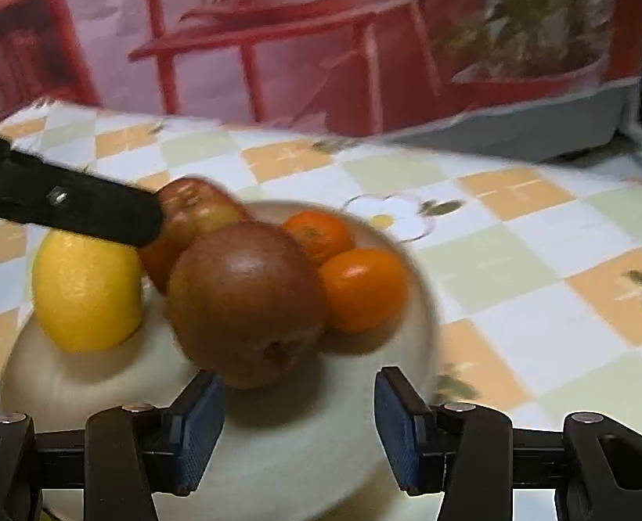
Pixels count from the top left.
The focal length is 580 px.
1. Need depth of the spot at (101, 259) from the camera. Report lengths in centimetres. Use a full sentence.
The spot at (101, 259) sits 25.1 centimeters from the camera.
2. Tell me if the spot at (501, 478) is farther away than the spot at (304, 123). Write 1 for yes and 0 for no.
0
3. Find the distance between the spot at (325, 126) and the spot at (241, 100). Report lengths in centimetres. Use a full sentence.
Taking depth into account, the spot at (325, 126) and the spot at (241, 100) are 15.0 centimeters apart.
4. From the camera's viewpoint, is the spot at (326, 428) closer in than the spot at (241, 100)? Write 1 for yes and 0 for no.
1
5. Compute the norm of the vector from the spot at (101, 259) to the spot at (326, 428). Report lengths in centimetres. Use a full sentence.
The 3D distance between the spot at (101, 259) and the spot at (326, 428) comes to 12.4 centimeters.
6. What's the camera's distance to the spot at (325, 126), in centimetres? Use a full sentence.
The spot at (325, 126) appears at a camera distance of 95.4 centimeters.
